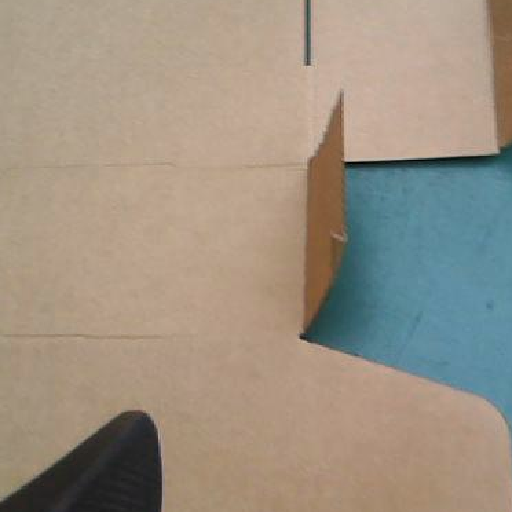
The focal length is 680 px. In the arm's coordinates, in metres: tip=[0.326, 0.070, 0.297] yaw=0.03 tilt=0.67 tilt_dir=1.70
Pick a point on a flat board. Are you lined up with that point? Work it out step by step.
Flat board: at (176, 449)
Where the gripper would land if it went straight down: (374, 482)
Gap right in the picture: about -0.098 m
Gap up in the picture: about 0.014 m
Picture right, in the arm's axes = (cos(yaw), sin(yaw)) = (cos(0.03), sin(0.03)) = (1.000, 0.030)
Picture up, in the arm's axes = (-sin(yaw), cos(yaw)) = (-0.030, 1.000)
Move = gap right * picture right + gap up * picture up = -0.098 * (1.000, 0.030) + 0.014 * (-0.030, 1.000) = (-0.098, 0.011) m
Target = tip + move = (0.326, 0.070) + (-0.098, 0.011) = (0.228, 0.081) m
Distance to move = sqrt((-0.098)^2 + 0.011^2) = 0.099 m
Lined up (within 0.02 m)? 0.099 >= 0.02, so no
